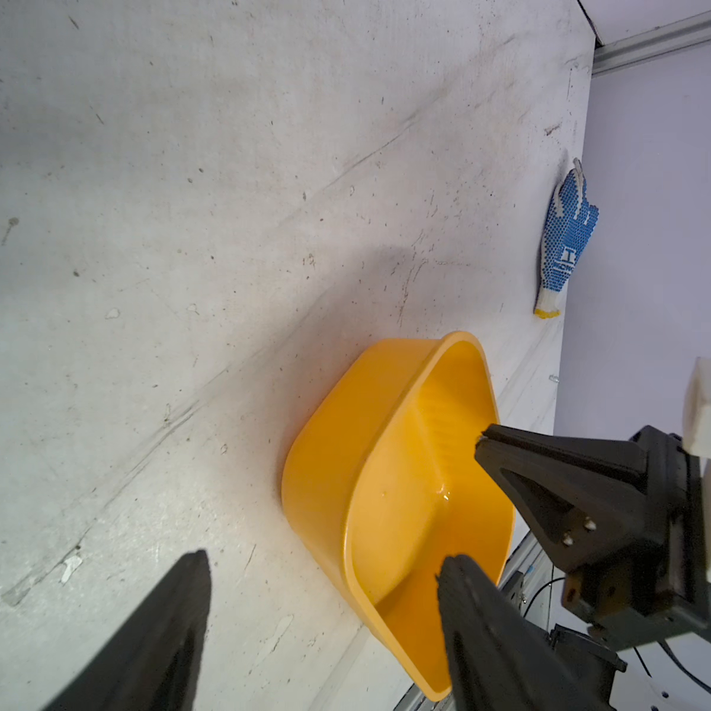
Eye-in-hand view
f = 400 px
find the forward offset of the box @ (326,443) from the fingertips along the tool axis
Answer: 10.8 centimetres
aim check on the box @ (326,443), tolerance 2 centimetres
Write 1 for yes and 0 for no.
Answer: 0
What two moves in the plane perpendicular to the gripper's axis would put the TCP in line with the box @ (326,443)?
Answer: 0.2 centimetres left, 5.0 centimetres down
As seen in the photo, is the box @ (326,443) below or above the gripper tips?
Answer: above
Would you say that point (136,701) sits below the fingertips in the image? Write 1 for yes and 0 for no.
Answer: 1
